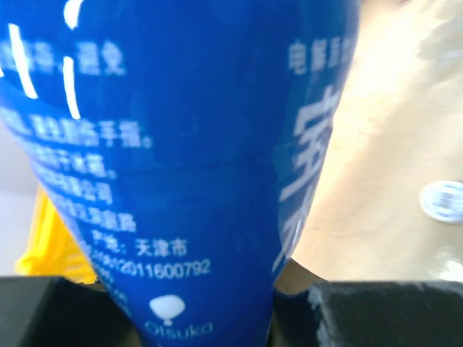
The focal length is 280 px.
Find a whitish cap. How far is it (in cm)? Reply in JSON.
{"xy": [443, 201], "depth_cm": 20.4}
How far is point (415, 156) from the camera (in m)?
0.228
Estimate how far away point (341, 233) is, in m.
0.274
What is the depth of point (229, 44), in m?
0.040
